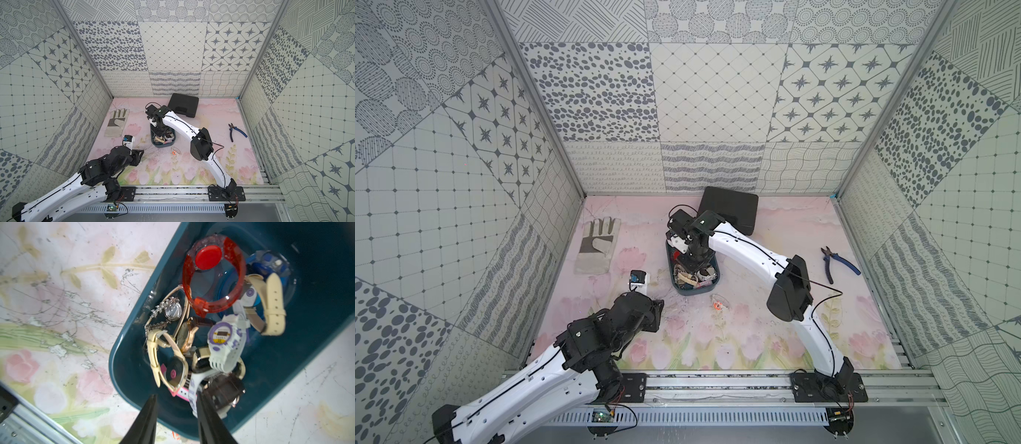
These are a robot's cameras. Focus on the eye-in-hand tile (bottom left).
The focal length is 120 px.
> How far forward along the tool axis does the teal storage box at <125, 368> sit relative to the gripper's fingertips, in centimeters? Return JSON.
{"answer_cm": 5.3}
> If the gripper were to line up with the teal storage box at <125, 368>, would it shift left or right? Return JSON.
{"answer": "left"}
